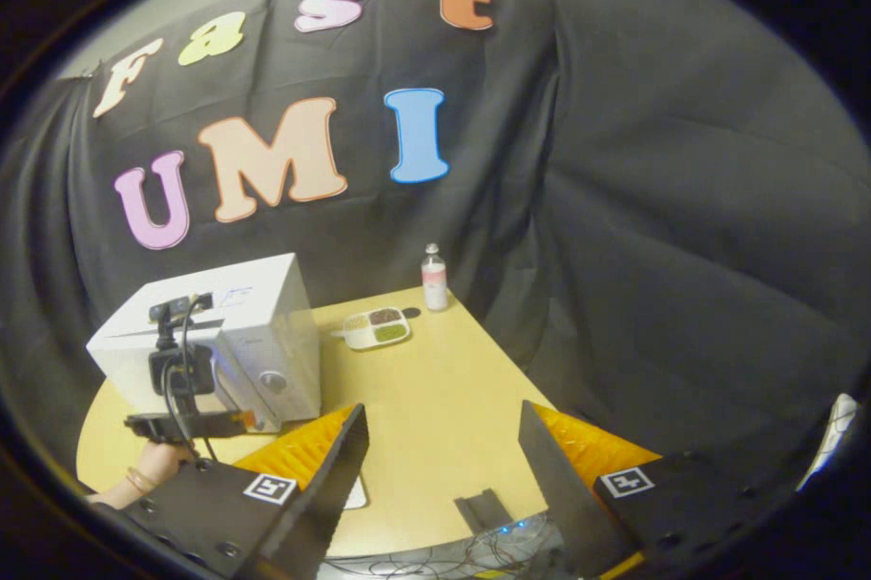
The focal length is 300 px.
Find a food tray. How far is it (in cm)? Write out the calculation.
Location: (378, 328)
Edge pixels: (343, 336), (405, 321)
Span in pixels = sqrt((405 - 343)^2 + (336 - 321)^2) = 64 px
Actual span ≈ 15.9 cm
Distance from the camera = focal length * actual span / span in pixels = 300 * 15.9 / 64 = 74.5 cm
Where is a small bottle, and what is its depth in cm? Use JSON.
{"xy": [433, 266], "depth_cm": 72.8}
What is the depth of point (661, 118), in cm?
41.3
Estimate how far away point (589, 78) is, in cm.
55.1
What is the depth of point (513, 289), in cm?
101.6
